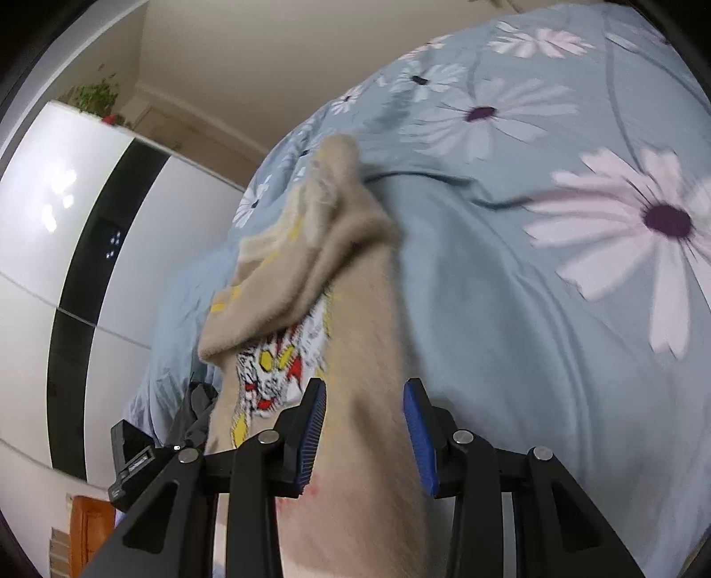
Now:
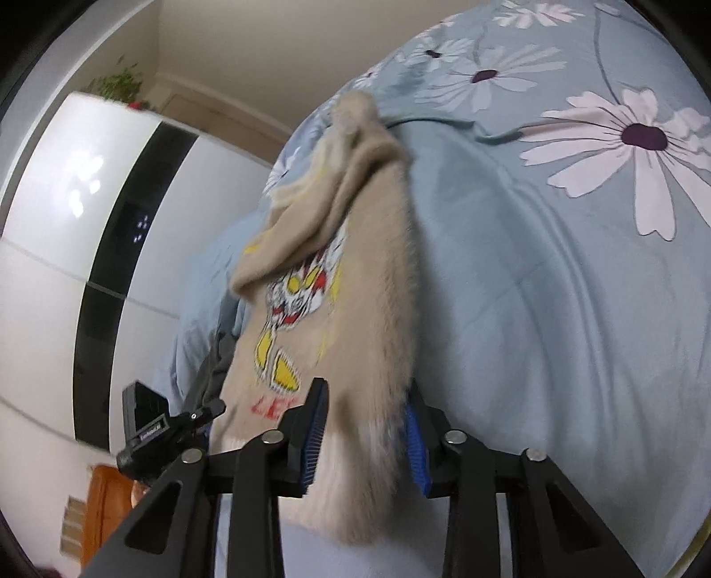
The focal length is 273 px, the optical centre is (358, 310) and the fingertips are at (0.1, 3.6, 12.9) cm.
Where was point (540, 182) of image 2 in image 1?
[548, 271]
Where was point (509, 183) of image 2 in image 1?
[514, 270]
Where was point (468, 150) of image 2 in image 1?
[465, 221]
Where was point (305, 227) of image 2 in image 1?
[277, 304]
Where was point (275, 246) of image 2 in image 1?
[244, 316]
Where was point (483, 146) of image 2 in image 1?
[482, 212]
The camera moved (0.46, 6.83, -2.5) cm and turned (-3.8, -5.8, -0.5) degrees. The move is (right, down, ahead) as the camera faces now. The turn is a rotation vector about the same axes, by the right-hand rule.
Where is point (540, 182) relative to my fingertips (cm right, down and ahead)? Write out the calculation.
Same point in image 1: (548, 271)
Lens distortion: too large to triangulate
Estimated depth ≈ 16.9 cm
Right of the camera ≈ 14.9 cm
Down from the camera ≈ -10.5 cm
From the fingertips = (right, down, depth) - fingertips = (14.9, -10.5, 16.9) - (0.1, 3.6, 12.9) = (14.8, -14.1, 4.0) cm
Between the fingers? no
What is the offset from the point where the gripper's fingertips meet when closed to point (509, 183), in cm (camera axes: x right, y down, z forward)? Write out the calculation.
Same point in image 1: (514, 270)
Lens distortion: too large to triangulate
Estimated depth ≈ 19.1 cm
Right of the camera ≈ 13.1 cm
Down from the camera ≈ -11.0 cm
From the fingertips = (right, down, depth) - fingertips = (13.1, -11.0, 19.1) - (0.1, 3.6, 12.9) = (13.0, -14.6, 6.2) cm
Between the fingers? no
